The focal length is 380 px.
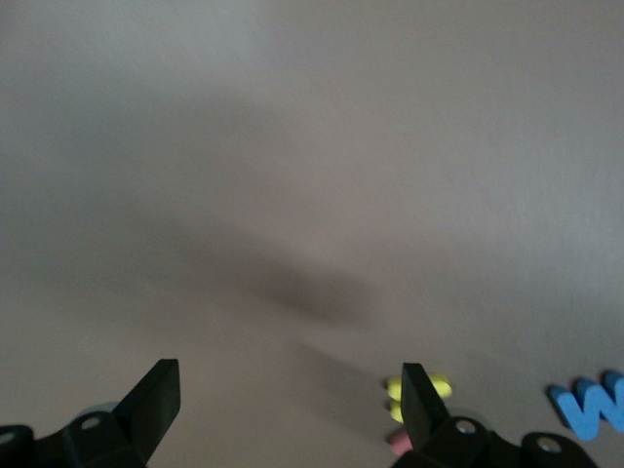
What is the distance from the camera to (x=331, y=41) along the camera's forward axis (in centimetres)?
18.7

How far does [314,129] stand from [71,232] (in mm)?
155

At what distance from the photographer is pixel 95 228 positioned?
21.9cm

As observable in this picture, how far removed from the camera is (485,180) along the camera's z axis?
19.3 cm

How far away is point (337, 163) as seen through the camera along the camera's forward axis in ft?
0.65

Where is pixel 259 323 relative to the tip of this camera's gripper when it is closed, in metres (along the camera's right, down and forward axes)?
(-0.022, -0.013, 0.056)

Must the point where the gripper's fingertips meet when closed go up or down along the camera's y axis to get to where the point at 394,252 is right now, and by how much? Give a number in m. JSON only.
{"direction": "up", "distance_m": 0.055}

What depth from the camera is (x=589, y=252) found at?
7.68 inches

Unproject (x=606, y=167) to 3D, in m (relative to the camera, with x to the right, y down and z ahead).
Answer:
(0.145, -0.035, 0.186)

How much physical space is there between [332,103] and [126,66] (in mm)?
112

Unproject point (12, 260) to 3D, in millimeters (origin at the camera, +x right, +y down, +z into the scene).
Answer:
(-185, 14, 229)

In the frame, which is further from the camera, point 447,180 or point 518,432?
point 518,432

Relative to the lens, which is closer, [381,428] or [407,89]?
[407,89]

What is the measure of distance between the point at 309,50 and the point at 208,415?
0.22 m

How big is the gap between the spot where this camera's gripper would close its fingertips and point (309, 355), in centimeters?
5.7

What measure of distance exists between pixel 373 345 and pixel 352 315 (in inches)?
0.86

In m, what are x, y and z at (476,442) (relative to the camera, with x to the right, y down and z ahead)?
(0.043, 0.054, 0.099)

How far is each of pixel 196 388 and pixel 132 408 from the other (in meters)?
0.13

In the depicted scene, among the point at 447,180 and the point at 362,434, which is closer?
the point at 447,180

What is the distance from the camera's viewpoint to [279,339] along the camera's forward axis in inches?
8.70

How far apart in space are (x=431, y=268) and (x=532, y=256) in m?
0.05

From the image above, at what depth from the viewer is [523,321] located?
205 mm

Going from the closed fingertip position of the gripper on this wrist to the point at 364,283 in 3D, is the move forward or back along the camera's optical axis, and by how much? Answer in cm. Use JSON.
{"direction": "forward", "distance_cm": 4.5}

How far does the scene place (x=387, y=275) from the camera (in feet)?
0.68

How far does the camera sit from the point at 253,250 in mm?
212
